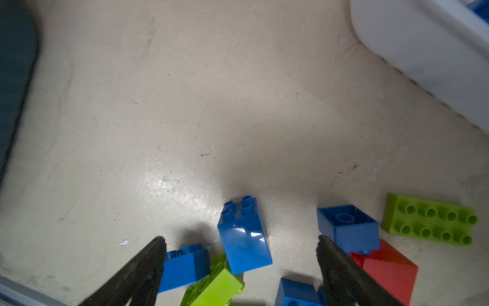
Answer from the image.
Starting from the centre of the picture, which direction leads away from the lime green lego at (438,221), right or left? left
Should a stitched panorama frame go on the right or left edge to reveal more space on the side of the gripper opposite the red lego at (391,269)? left
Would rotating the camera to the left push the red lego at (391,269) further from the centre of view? yes
